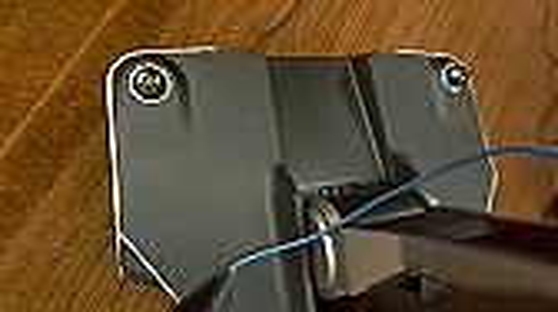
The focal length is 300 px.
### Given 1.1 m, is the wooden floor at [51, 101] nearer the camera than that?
yes

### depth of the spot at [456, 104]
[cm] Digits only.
57.2

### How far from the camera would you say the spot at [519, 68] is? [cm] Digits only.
108.8

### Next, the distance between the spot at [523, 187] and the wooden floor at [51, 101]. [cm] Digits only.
141.5

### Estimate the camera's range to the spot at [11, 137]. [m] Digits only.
0.595

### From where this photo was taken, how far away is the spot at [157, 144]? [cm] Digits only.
39.9

